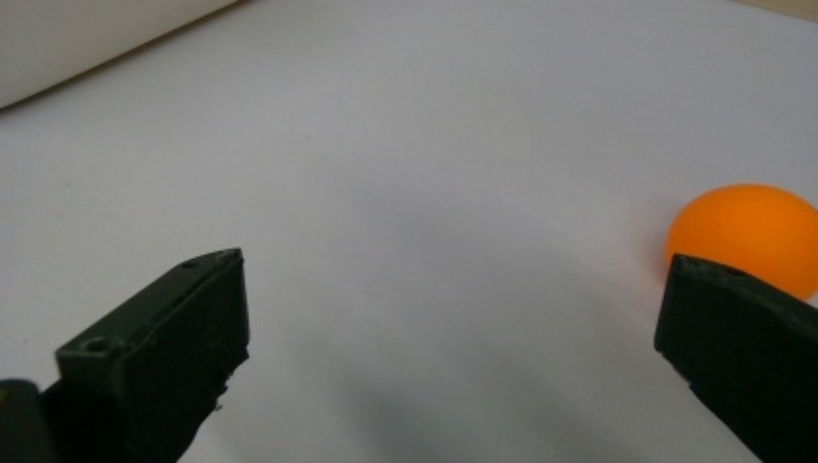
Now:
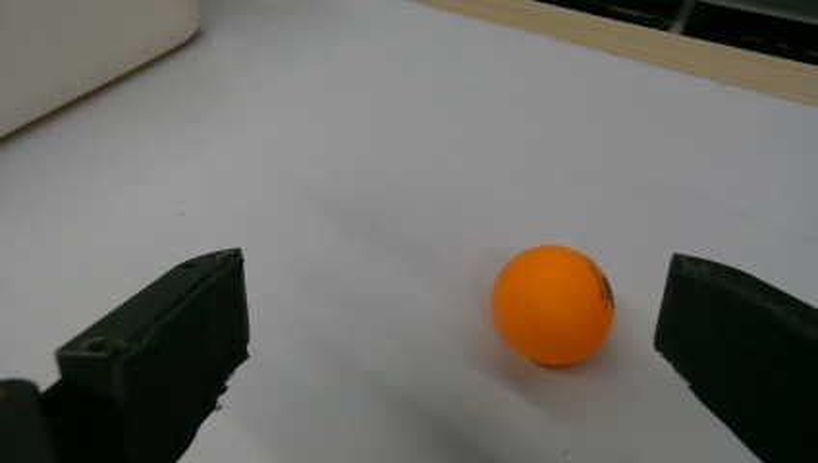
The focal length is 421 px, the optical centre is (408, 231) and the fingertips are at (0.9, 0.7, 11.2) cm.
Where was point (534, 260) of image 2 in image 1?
[728, 199]
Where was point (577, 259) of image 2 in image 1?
[789, 199]
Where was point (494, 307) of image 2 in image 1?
[670, 250]
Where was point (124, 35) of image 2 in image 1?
out of view
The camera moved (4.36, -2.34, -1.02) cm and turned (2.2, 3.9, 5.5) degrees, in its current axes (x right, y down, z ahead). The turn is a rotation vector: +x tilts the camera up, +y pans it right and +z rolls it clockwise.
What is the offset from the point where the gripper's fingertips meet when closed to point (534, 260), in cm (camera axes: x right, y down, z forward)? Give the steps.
Same point in image 1: (728, 199)
Lens distortion: small
Without the rotation = (728, 199) rotated by (-2.2, -3.9, -5.5) degrees = (681, 189)
Disparity in x = 681 - 534 = 147 px
Pixels from centre = 681 - 408 = 273 px
Depth = (focal length * move right - pixels from centre * move ahead) / disparity = (421 * 4.36 - 273 * (-1.02)) / 147 = (1835.56 - (-278.46)) / 147 = 2114.02 / 147 = 14.4 cm
Right of the camera = (x - centre x) * depth / focal length = (534 - 408) * 14.4 / 421 = 4.3 cm
Down from the camera = (y - centre y) * depth / focal length = (260 - 231) * 14.4 / 421 = 1.0 cm
Offset = (right, down, depth) - fingertips = (4.3, 1.0, 14.4) - (0.9, 0.7, 11.2) = (3.4, 0.3, 3.2) cm
Between the fingers? no
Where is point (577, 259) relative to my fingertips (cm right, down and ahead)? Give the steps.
Same point in image 1: (789, 199)
Lens distortion: small
Without the rotation = (789, 199) rotated by (-2.2, -3.9, -5.5) degrees = (735, 184)
Disparity in x = 735 - 577 = 158 px
Pixels from centre = 735 - 408 = 327 px
Depth = (focal length * move right - pixels from centre * move ahead) / disparity = (421 * 4.36 - 327 * (-1.02)) / 158 = (1835.56 - (-333.54)) / 158 = 2169.1 / 158 = 13.7 cm
Right of the camera = (x - centre x) * depth / focal length = (577 - 408) * 13.7 / 421 = 5.5 cm
Down from the camera = (y - centre y) * depth / focal length = (259 - 231) * 13.7 / 421 = 0.9 cm
Offset = (right, down, depth) - fingertips = (5.5, 0.9, 13.7) - (0.9, 0.7, 11.2) = (4.6, 0.2, 2.5) cm
Between the fingers? no
